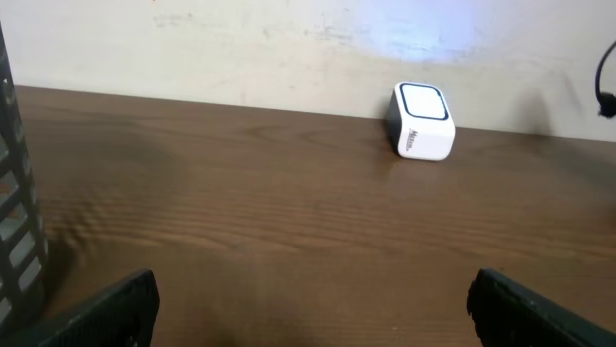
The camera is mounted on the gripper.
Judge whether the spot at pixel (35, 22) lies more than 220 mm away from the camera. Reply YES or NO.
YES
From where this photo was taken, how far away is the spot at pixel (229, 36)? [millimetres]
535 mm
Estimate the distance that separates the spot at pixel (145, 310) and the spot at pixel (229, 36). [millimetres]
523 mm
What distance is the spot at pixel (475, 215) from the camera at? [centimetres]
41.7 cm
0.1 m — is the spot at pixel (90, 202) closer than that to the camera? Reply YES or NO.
NO
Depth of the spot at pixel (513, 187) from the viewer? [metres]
0.490 m
